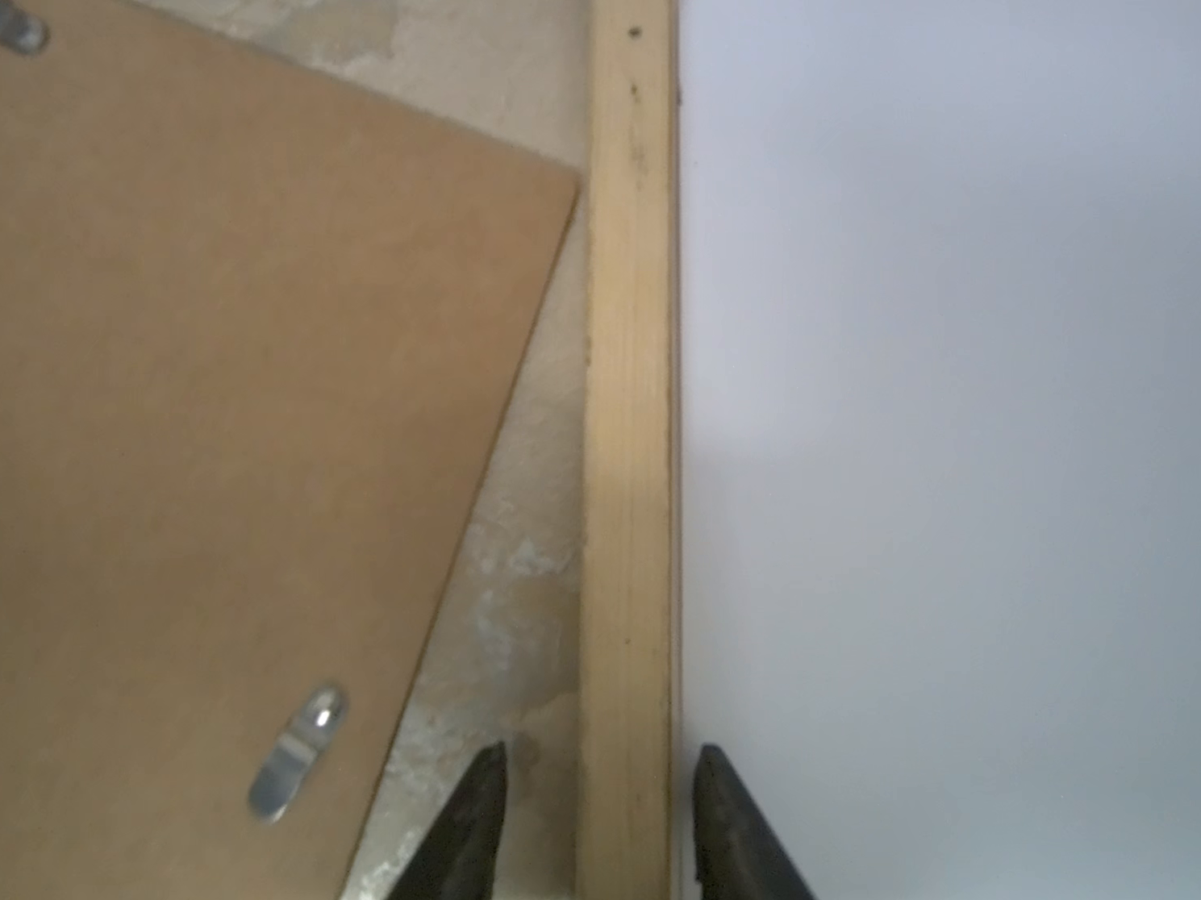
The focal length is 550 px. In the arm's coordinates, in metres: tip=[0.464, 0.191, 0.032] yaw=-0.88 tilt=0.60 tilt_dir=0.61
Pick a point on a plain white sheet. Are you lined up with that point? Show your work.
Plain white sheet: at (1009, 420)
Spot straight below the gripper: (593, 788)
Gap right in the picture ≈ 0.088 m
Gap up in the picture ≈ 0.063 m
Picture right, in the arm's axes = (cos(yaw), sin(yaw)) = (cos(-0.88), sin(-0.88)) = (0.637, -0.771)
Picture up, in the arm's axes = (-sin(yaw), cos(yaw)) = (0.771, 0.637)
Move = gap right * picture right + gap up * picture up = 0.088 * (0.637, -0.771) + 0.063 * (0.771, 0.637) = (0.105, -0.028) m
New position = tip + move = (0.464, 0.191) + (0.105, -0.028) = (0.569, 0.163) m
Distance to move = sqrt(0.105^2 + (-0.028)^2) = 0.109 m
Lined up (within 0.02 m)? 0.109 >= 0.02, so no
